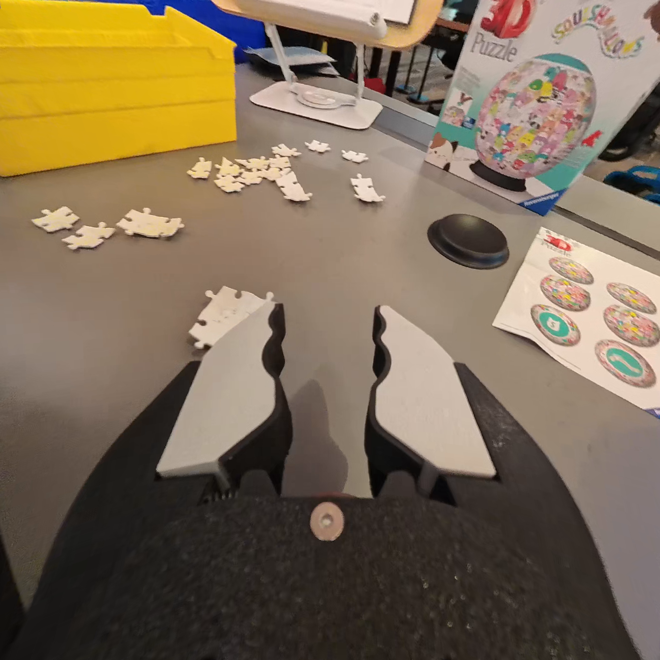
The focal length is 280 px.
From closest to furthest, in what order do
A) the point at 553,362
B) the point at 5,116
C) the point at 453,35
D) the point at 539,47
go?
the point at 553,362
the point at 5,116
the point at 539,47
the point at 453,35

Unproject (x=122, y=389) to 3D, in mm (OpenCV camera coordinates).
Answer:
(-132, 38, 175)

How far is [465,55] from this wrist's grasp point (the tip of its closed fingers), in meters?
0.41

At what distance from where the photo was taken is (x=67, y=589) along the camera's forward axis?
0.144 feet

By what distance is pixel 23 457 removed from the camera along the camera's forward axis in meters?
0.15

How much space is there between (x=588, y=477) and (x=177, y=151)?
20.70 inches

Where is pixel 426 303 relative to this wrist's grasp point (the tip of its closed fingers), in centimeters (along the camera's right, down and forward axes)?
(8.7, -1.4, 10.7)

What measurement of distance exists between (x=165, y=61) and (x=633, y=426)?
53.8 cm

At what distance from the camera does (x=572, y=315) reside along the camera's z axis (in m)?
0.26

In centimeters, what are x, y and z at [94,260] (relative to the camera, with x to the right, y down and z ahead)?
(-20.3, -6.0, 23.8)

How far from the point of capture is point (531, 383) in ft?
0.69

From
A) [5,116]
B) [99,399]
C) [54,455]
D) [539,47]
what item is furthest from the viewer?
[539,47]

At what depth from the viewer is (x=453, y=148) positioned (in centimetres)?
39.7

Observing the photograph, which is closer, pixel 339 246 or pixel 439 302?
pixel 439 302

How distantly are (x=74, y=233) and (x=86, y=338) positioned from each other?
12.9 cm

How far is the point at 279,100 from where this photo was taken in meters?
0.51

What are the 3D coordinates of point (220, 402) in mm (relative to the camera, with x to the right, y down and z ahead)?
(-30, 20, 76)

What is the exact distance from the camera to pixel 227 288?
22.3 cm

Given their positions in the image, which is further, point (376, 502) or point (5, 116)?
point (5, 116)

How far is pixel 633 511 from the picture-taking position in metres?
0.16

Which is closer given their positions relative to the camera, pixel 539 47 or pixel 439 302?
pixel 439 302

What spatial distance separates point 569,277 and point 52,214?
0.52 metres

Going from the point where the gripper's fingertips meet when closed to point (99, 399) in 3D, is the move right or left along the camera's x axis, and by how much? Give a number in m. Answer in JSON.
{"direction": "left", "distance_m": 0.141}

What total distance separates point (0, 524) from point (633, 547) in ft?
1.07

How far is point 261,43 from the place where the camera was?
69.7 cm

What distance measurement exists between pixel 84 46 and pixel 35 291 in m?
0.24

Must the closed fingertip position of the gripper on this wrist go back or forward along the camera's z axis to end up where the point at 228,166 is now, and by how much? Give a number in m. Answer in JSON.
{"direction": "forward", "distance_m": 0.209}
